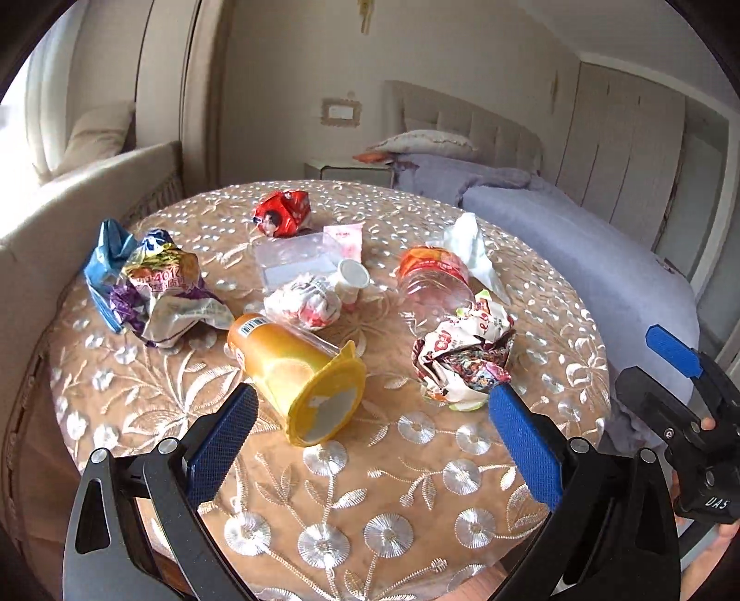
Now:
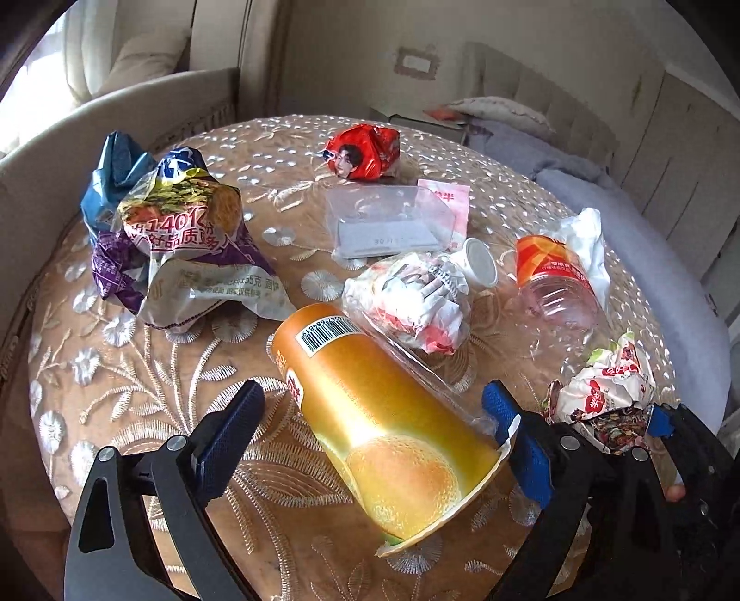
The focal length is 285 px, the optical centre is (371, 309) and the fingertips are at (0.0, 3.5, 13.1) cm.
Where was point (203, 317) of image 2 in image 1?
[183, 335]
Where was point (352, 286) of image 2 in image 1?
[268, 301]
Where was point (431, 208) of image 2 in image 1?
[332, 246]
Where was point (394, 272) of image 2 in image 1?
[289, 287]
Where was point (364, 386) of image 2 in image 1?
[272, 343]
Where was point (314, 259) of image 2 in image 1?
[251, 295]
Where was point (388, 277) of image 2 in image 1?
[285, 291]
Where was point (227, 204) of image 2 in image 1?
[190, 264]
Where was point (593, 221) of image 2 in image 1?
[468, 224]
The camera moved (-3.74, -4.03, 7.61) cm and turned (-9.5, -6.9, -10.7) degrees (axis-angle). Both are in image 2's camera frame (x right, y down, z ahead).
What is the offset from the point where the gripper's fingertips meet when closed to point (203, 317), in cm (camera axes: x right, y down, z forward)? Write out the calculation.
Match in image 1: (183, 335)
Lens distortion: large, but it mostly cancels out here
Without the rotation = (183, 335) rotated by (9.5, 6.9, 10.7) degrees = (230, 257)
Shift in y = 257 - 317 = -60 px
Pixels from centre = 257 - 309 = -52 px
Depth = (focal length * move down - pixels from centre * move ahead) / shift = (285 * (-4.03) - (-52) * 7.61) / (-60) = (-1148.55 - (-395.72)) / (-60) = -752.83 / (-60) = 12.5 cm
Right of the camera ~ -8.4 cm
Down from the camera ~ 0.4 cm
From the fingertips = (right, down, depth) - fingertips = (-8.4, 0.4, 12.5) - (0.0, 3.5, 13.1) = (-8.4, -3.1, -0.6) cm
Between the fingers? no
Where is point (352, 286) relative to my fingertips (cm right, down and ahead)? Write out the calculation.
Match in image 1: (268, 301)
Lens distortion: small
Without the rotation = (268, 301) rotated by (9.5, 6.9, 10.7) degrees = (311, 239)
Shift in y = 239 - 286 = -47 px
Pixels from centre = 239 - 309 = -70 px
Depth = (focal length * move down - pixels from centre * move ahead) / shift = (285 * (-4.03) - (-70) * 7.61) / (-47) = (-1148.55 - (-532.7)) / (-47) = -615.85 / (-47) = 13.1 cm
Right of the camera = (x - centre x) * depth / focal length = (352 - 371) * 13.1 / 285 = -0.9 cm
Down from the camera = (y - centre y) * depth / focal length = (286 - 309) * 13.1 / 285 = -1.1 cm
From the fingertips = (right, down, depth) - fingertips = (-0.9, -1.1, 13.1) - (0.0, 3.5, 13.1) = (-0.9, -4.6, 0.0) cm
Between the fingers? no
